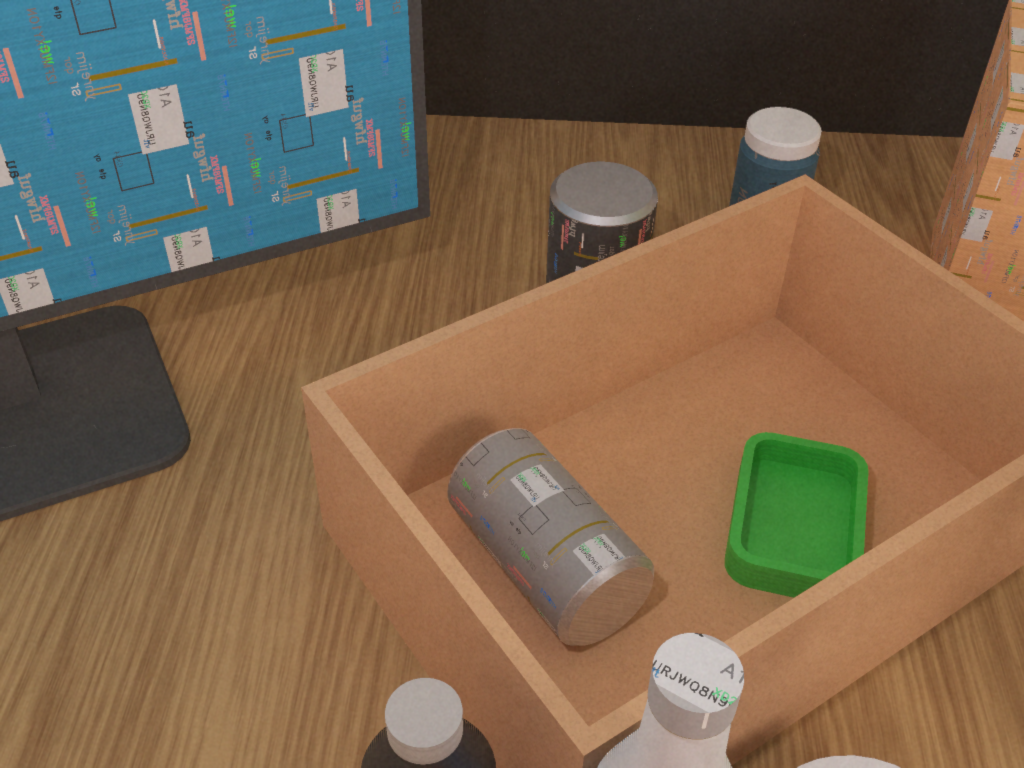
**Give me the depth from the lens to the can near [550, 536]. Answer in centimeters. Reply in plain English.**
About 62.5 cm from the camera.

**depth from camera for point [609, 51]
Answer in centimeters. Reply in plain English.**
That's 100.3 cm.

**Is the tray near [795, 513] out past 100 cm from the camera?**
No.

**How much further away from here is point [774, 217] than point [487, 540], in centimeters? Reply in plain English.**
Around 11.9 cm deeper.

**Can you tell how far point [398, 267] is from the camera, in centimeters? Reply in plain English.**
I'd estimate 89.6 cm.

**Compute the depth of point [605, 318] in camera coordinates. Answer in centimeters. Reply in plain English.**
The depth is 73.4 cm.

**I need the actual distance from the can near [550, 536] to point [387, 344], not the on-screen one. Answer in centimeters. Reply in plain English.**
Roughly 26.0 cm.

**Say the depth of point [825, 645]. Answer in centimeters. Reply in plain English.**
Somewhere near 57.0 cm.

